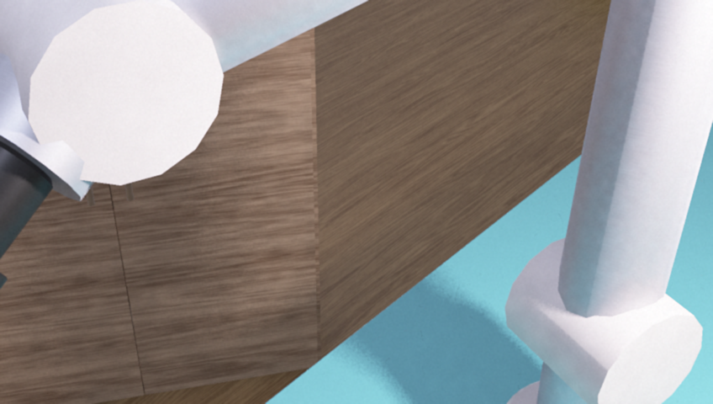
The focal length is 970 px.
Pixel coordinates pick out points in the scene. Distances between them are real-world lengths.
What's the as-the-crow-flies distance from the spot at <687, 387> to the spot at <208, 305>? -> The spot at <208, 305> lies at a distance from the spot at <687, 387> of about 99.5cm.
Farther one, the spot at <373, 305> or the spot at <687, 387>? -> Between the spot at <373, 305> and the spot at <687, 387>, the one lying at greater depth is the spot at <373, 305>.
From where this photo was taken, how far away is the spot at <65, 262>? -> The camera is separated from the spot at <65, 262> by 159.5cm.
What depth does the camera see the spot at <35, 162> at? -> From where the picture was taken, the spot at <35, 162> is about 48.7cm away.
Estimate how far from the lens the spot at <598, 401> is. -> The distance from the camera to the spot at <598, 401> is 69.1cm.
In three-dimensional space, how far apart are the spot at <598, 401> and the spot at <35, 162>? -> As the crow flies, the spot at <598, 401> to the spot at <35, 162> is 42.4cm.
